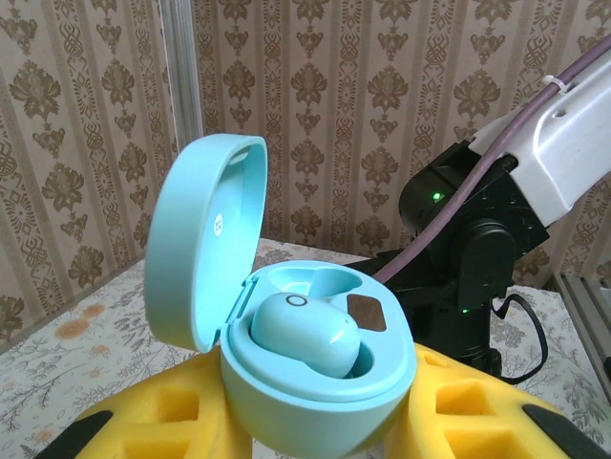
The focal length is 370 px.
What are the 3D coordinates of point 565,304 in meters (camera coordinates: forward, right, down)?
(0.574, 0.401, 0.116)

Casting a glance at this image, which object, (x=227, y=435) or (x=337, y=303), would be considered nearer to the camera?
(x=227, y=435)

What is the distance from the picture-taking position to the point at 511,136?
21.2 cm

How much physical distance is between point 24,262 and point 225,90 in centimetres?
44.8

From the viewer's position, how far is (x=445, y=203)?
0.222 m

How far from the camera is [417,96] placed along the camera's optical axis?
61.5cm

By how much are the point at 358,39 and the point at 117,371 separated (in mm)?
599

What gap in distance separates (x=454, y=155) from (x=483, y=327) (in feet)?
0.398

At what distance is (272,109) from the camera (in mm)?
708

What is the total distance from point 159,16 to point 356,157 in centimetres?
43.8

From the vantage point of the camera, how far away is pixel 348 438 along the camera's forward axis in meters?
0.062

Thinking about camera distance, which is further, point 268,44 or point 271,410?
point 268,44

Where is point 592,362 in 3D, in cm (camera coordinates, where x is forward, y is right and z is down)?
(46.7, 36.0, 16.8)

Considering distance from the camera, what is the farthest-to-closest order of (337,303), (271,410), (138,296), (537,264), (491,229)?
(537,264) → (138,296) → (491,229) → (337,303) → (271,410)

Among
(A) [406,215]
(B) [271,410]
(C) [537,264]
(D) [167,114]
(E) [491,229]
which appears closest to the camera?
(B) [271,410]

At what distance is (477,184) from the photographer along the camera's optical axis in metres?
0.212

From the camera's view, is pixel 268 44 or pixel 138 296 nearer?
pixel 138 296

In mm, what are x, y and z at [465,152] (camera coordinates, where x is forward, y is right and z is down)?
(245, 104, -51)

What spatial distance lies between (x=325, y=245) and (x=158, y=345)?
405 mm

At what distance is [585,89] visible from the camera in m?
0.205

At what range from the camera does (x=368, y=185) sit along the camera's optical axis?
704 millimetres

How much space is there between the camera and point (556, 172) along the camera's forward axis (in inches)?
8.27

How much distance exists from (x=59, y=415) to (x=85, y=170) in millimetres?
357
